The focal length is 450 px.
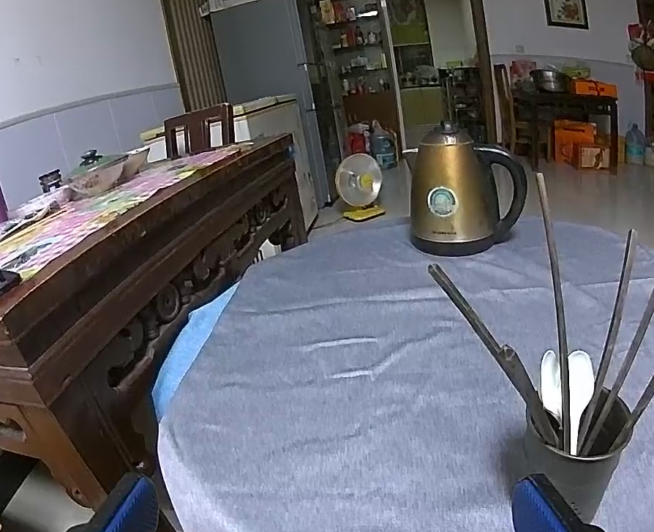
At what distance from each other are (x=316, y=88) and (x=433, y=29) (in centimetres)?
229.3

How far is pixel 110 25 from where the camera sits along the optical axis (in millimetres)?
1918

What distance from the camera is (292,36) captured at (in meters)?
2.896

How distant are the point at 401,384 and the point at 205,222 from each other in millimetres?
468

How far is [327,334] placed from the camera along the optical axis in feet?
1.983

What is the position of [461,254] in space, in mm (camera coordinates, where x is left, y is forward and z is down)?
(-239, 777, -26)

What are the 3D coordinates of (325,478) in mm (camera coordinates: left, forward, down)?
(1, 375, 192)

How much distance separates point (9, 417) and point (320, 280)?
529mm

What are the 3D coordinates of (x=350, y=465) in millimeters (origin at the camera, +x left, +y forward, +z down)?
(-21, 385, 183)

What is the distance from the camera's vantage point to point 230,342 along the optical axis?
2.045 ft

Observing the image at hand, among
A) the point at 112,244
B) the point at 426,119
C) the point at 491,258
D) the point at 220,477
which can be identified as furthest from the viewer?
the point at 426,119

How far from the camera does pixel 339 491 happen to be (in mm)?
358

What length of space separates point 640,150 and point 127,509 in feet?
17.532

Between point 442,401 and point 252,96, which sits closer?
point 442,401

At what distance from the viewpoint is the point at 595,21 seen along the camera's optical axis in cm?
373.2

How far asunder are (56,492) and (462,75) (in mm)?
5253

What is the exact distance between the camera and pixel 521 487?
0.097 meters

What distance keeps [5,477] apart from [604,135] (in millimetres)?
5213

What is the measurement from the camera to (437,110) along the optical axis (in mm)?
5006

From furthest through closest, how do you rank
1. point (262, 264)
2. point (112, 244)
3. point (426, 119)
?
point (426, 119) → point (262, 264) → point (112, 244)

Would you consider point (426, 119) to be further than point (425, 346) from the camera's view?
Yes

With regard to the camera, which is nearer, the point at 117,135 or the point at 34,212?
the point at 34,212

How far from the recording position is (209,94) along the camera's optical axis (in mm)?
2950
